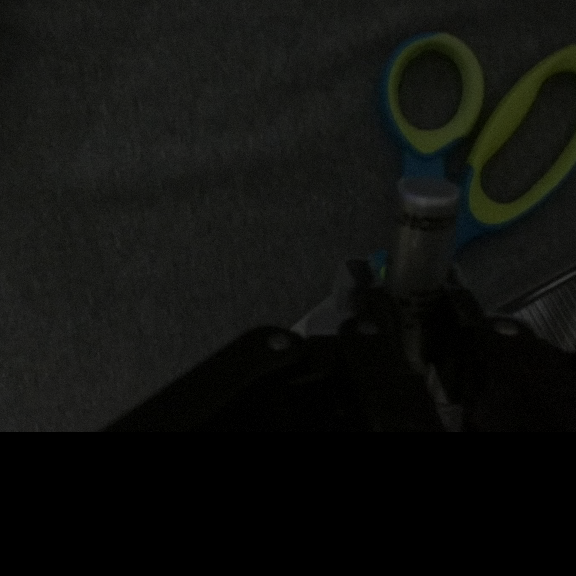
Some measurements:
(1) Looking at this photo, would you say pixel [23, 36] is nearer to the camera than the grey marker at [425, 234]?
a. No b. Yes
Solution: a
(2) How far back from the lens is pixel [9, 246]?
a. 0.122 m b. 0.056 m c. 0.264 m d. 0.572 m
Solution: c
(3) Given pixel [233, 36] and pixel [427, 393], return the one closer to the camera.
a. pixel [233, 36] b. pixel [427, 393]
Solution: b
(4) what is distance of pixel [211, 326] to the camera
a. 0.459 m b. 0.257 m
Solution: b
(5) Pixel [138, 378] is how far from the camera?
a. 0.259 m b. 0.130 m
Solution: a
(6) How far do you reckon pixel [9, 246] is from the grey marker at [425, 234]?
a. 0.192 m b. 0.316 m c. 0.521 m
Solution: a
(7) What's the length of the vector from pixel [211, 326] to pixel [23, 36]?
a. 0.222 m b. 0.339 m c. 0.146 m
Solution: c
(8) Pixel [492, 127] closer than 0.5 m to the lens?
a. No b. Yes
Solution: b
